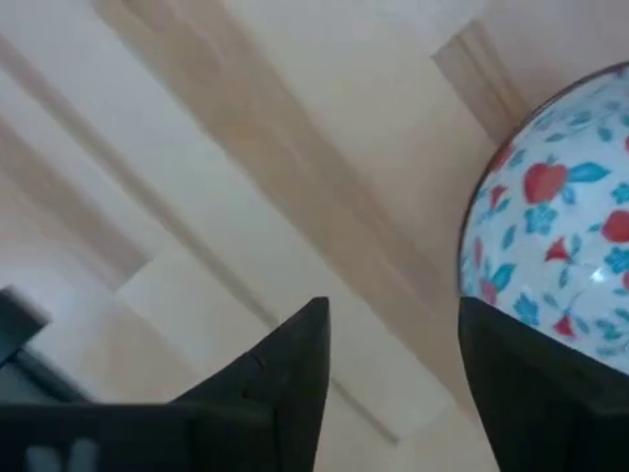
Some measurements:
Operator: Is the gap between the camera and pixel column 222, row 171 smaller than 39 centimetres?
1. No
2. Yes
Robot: 2
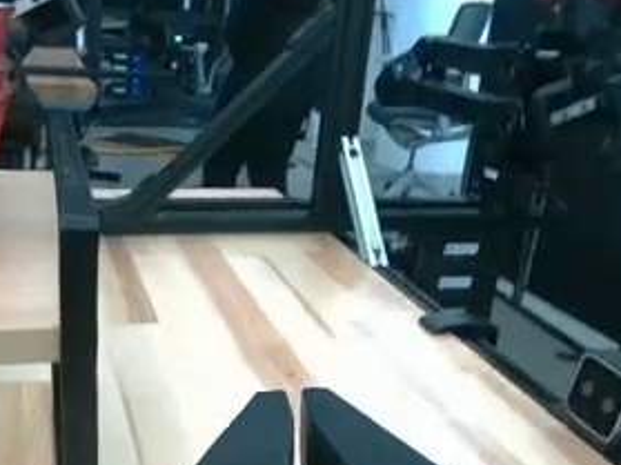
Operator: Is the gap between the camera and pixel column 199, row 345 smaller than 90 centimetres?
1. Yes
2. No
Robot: 1
